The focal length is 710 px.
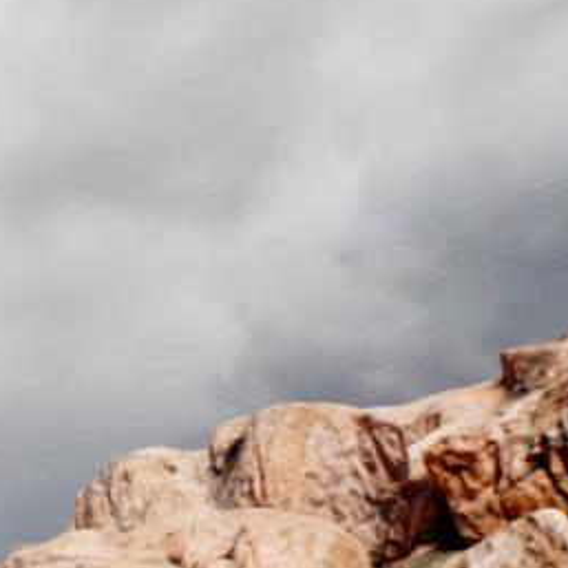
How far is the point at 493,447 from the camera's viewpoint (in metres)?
73.3

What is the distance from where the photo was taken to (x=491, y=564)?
1676 cm

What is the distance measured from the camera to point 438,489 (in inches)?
3102

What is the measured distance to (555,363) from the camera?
8815cm

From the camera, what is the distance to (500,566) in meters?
16.7

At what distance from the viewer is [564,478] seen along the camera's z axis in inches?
2627

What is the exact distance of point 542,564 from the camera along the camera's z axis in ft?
53.3
